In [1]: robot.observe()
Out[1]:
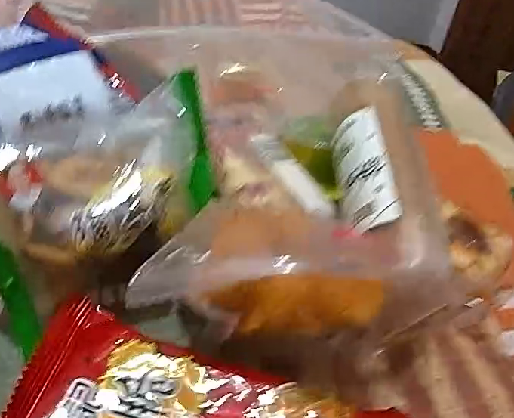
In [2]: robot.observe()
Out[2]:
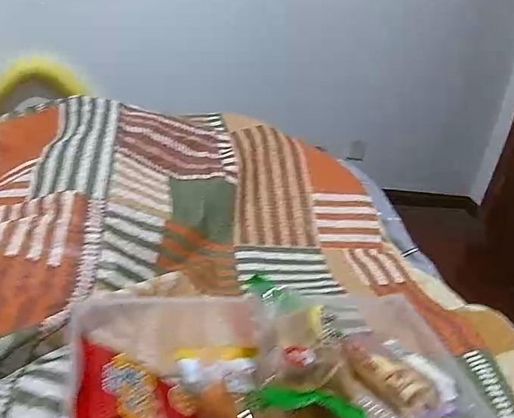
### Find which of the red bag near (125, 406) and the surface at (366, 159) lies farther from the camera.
The surface at (366, 159).

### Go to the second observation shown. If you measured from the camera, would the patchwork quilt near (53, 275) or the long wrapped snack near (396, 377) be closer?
The long wrapped snack.

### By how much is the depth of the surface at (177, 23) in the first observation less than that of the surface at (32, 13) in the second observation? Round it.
0.86 m.

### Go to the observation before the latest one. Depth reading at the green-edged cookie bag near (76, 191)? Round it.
0.14 m.

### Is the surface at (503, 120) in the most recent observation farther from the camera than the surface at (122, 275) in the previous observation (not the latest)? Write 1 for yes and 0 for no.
1

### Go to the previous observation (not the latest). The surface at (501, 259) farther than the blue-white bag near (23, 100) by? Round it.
0.03 m.

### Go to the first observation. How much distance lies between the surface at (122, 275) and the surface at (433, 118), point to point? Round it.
0.32 m.

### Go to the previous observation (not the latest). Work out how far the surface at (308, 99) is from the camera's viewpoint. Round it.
0.30 m.

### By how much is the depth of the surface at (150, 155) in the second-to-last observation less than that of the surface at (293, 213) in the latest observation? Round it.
0.55 m.

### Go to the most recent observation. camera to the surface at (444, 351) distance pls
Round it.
0.30 m.

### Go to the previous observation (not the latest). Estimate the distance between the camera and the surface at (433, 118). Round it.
0.38 m.

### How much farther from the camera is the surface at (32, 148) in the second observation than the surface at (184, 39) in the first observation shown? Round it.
0.40 m.

